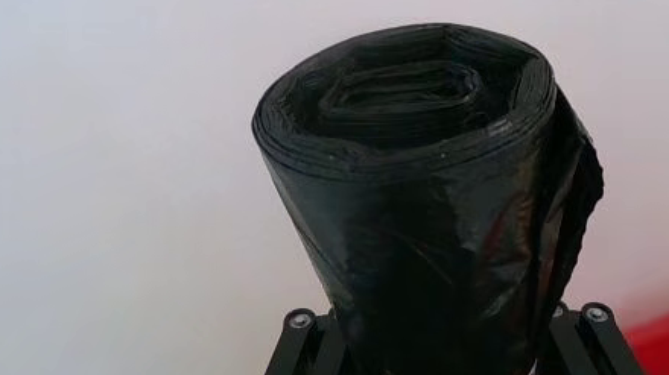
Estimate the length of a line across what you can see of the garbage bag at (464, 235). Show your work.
Actual size ≈ 7.8 cm
Edges: (374, 32), (526, 373)
Size in pixels = √((526 - 374)² + (373 - 32)²) = 373 px
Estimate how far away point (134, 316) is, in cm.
27.9
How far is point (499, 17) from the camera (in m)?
0.312
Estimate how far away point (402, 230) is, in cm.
8.8
